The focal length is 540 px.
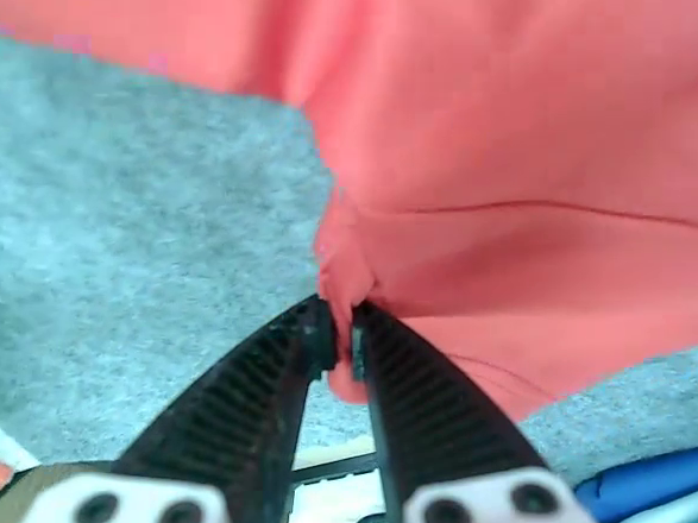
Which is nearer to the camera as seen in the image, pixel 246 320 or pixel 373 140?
pixel 373 140

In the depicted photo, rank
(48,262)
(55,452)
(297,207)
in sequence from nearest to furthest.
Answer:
(297,207), (48,262), (55,452)

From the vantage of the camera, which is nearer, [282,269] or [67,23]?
[67,23]

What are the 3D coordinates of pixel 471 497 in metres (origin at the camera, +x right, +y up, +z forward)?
(0.017, -0.033, 0.076)

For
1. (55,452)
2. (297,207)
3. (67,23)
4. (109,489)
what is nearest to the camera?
(109,489)

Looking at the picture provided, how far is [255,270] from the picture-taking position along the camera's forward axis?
164mm

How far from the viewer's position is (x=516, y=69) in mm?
117

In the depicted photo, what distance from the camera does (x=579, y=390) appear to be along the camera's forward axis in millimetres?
203

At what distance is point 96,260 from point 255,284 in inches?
1.86

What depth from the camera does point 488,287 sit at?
0.504 ft

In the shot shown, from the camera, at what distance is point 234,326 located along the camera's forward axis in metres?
0.184

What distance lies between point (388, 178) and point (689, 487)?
0.198 meters

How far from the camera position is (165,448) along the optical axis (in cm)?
8.8

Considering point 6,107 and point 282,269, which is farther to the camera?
point 282,269

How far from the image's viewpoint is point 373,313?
13.2 cm

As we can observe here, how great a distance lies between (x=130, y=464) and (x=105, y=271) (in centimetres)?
9.6

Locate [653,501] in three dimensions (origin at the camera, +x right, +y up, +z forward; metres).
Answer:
(0.130, -0.102, 0.232)

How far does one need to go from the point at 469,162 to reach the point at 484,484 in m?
0.077

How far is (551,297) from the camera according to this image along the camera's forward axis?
15.2 cm

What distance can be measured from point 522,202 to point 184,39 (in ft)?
0.291

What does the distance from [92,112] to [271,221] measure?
0.051 m

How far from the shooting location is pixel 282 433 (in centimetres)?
9.9

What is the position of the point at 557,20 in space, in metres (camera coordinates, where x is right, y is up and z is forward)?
(0.043, 0.049, 0.110)
